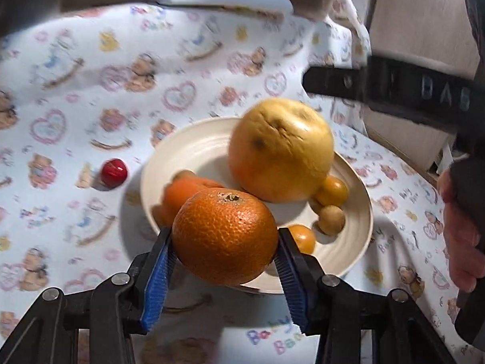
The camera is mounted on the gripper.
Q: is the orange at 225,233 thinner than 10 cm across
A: Yes.
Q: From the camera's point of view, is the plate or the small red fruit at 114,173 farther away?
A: Probably the plate.
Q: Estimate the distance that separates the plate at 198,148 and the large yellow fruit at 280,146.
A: About 9.9 cm apart.
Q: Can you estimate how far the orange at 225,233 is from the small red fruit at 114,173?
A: Around 14.4 cm, point to point.
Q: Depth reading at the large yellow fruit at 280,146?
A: 16.3 cm from the camera.
